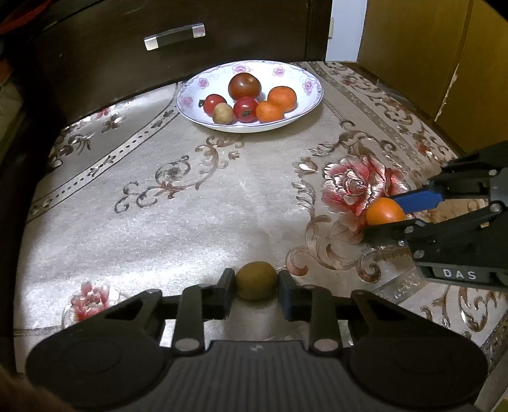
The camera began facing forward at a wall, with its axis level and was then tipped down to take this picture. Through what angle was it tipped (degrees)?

55 deg.

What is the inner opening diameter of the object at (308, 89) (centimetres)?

17 centimetres.

